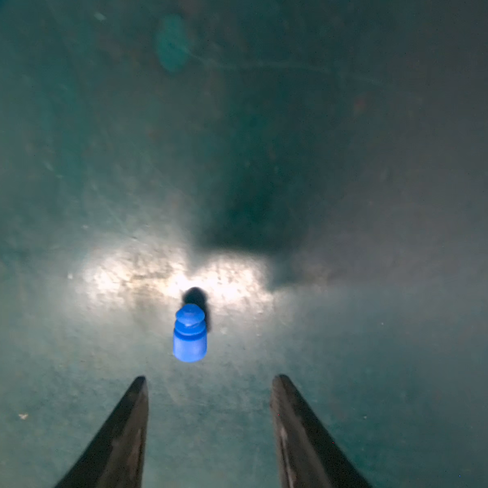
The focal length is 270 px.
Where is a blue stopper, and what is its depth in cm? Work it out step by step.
Pixel: (190, 344)
Edge pixels: (173, 333), (206, 333)
Apparent size = 206 - 173 = 33 px
True size ≈ 1.5 cm
Distance from the camera = focal length × true size / apparent size = 270 × 1.5 / 33 = 12.3 cm
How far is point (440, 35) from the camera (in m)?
0.082
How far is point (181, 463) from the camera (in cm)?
17.1
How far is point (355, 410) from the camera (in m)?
0.138
